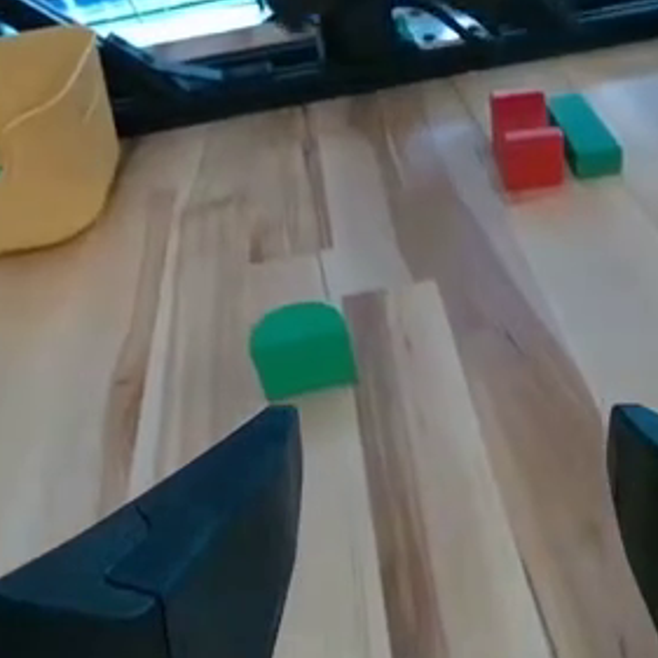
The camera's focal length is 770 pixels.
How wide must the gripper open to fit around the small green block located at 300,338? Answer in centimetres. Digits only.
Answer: 3.7
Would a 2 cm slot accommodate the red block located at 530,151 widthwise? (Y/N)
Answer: N
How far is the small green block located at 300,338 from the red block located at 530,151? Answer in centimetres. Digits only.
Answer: 17.1
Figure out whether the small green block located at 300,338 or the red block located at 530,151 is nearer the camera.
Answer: small green block
